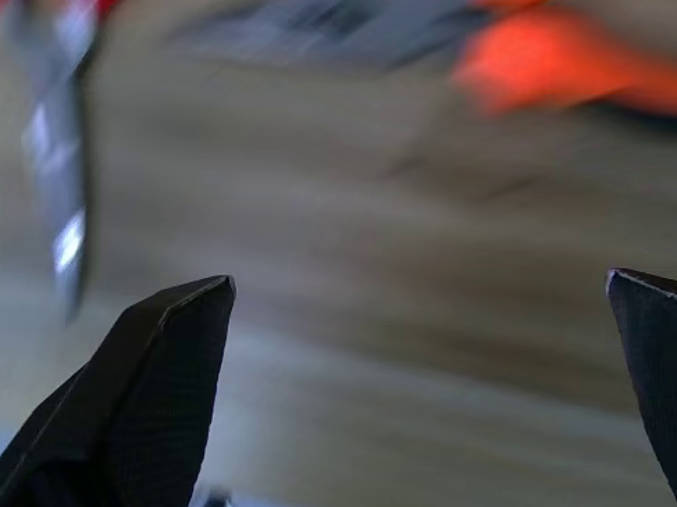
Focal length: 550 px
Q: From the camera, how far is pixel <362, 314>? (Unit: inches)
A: About 6.1 inches.
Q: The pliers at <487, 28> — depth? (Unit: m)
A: About 0.114 metres.
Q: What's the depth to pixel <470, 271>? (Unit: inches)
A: About 5.5 inches.
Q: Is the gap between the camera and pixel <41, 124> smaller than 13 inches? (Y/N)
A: Y.
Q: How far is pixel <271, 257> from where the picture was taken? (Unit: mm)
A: About 156 millimetres.
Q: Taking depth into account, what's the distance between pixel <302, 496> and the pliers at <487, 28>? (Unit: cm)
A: About 14.3 centimetres.
